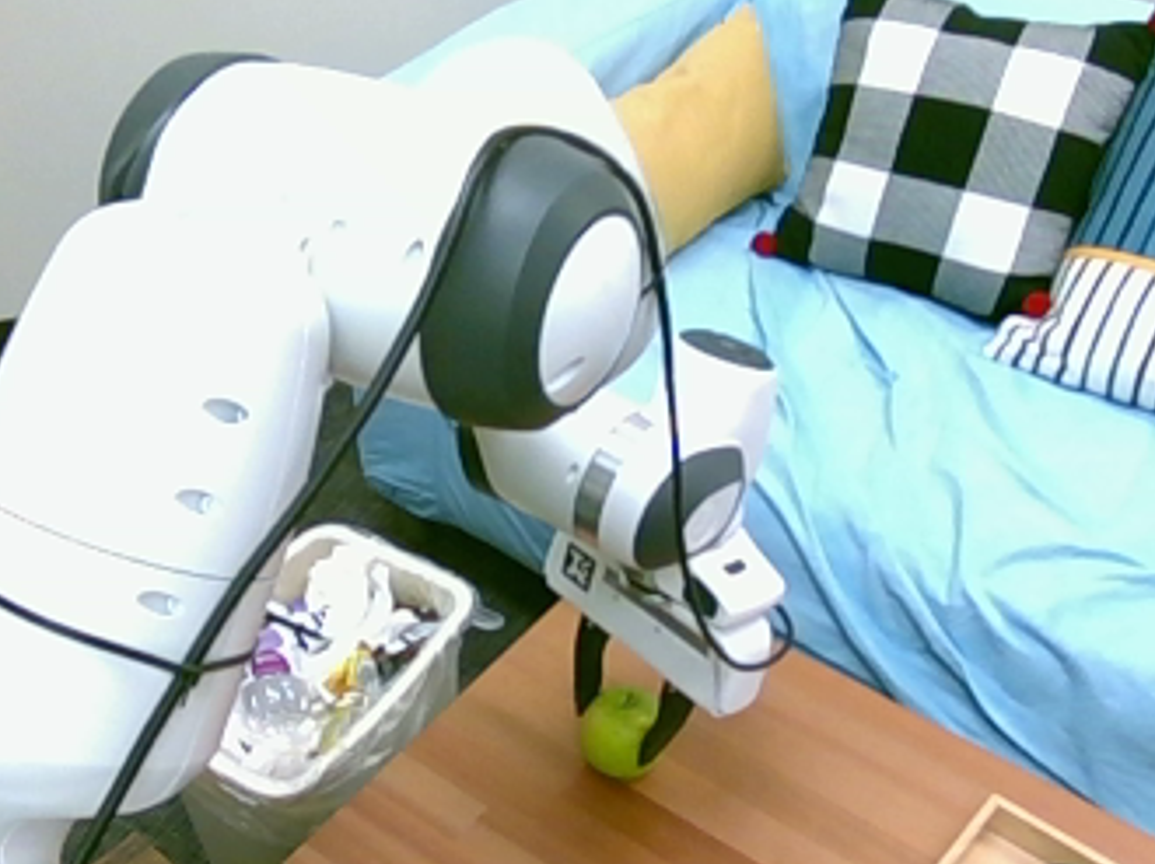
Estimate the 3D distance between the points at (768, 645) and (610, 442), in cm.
21.7
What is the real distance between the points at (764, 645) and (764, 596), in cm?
3.9
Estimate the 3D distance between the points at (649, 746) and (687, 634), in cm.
11.7
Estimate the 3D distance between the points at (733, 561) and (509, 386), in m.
0.525
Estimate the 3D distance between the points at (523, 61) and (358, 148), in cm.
12.6
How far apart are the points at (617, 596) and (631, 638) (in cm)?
3.4
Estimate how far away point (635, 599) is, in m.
1.039
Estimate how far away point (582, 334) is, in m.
0.478
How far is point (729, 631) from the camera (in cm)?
96.8
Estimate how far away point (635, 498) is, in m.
0.856
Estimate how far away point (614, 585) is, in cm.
105.2
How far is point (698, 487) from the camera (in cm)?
85.8
